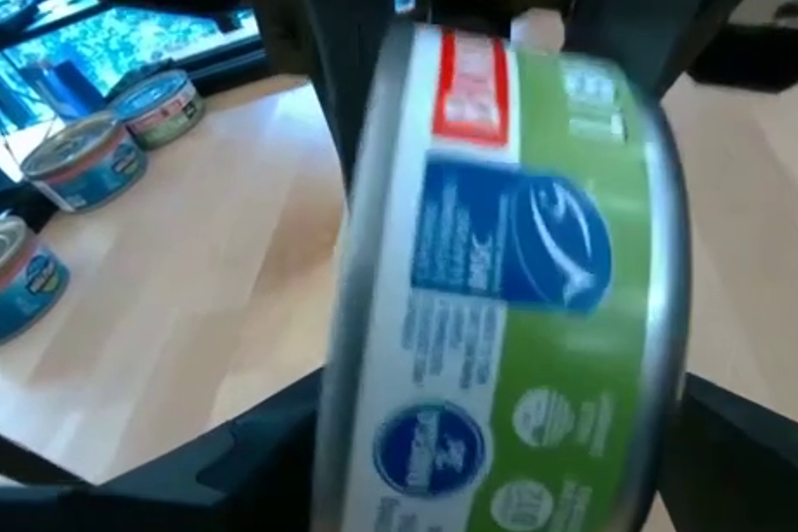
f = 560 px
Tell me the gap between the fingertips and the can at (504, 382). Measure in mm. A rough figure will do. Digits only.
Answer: 52
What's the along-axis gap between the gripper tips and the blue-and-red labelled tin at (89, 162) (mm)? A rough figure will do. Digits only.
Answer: 339
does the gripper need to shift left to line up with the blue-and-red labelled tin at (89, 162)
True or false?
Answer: True
